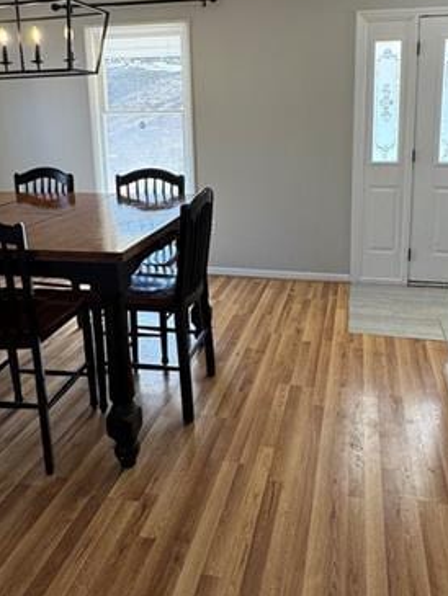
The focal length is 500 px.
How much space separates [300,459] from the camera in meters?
2.23

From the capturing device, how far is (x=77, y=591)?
174 cm

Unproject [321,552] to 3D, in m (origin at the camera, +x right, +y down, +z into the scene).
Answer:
(0.33, 0.81, 1.81)

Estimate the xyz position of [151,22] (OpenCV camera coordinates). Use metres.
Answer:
(-0.60, -2.31, 3.82)

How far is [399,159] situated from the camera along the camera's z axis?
3780mm

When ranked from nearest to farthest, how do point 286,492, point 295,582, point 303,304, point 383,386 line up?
1. point 295,582
2. point 286,492
3. point 383,386
4. point 303,304

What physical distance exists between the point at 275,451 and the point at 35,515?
0.95 m

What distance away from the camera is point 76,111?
4.29m

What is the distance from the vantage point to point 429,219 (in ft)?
12.8

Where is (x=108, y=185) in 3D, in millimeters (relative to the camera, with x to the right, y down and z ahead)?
(-1039, -1078, 4528)

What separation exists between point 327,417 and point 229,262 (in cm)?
221

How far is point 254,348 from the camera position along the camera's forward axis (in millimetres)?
3177

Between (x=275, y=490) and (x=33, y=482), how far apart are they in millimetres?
956

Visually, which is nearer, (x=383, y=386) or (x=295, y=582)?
(x=295, y=582)

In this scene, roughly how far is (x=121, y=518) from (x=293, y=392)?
1.05m

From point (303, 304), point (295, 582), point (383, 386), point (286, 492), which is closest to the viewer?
point (295, 582)

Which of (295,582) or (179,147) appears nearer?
(295,582)

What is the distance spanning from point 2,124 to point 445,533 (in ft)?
15.0

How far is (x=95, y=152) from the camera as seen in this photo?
439 centimetres

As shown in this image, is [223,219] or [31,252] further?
[223,219]

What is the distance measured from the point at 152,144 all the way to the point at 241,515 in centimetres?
320

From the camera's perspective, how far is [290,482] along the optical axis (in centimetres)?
211

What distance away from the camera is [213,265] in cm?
450
